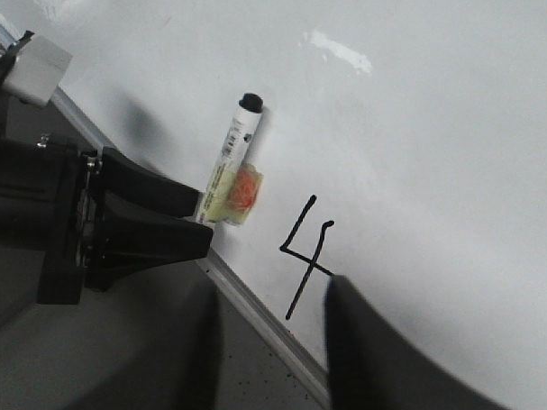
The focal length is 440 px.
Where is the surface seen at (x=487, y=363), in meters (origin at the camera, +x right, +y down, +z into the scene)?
(0.108, 0.080, 0.227)

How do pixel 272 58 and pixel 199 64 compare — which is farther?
pixel 199 64

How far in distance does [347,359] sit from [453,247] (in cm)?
16.8

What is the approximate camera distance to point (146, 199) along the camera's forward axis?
0.976 ft

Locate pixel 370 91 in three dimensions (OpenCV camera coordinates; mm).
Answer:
(54, -63, 243)

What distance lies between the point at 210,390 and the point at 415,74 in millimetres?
202

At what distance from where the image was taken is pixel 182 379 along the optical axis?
2.78 inches

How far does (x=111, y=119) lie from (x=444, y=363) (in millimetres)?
340

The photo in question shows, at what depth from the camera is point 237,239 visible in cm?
32.7

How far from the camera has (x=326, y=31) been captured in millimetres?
254

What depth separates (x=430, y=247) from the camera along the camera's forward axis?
0.236m

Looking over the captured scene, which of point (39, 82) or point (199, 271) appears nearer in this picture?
point (39, 82)

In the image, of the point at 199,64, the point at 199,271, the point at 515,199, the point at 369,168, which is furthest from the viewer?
the point at 199,271

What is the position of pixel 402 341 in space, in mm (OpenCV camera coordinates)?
(36, 38, 127)

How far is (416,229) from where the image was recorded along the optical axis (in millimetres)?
239

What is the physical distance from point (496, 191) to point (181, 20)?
249 mm

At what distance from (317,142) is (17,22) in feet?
1.420

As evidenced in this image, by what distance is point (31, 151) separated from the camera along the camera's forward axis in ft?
0.778

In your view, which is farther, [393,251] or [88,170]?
[88,170]

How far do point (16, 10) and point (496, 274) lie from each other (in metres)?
0.558

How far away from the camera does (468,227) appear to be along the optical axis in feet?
0.727

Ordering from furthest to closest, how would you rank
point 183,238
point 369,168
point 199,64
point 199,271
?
point 199,271 > point 199,64 > point 183,238 > point 369,168

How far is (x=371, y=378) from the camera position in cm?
7.1
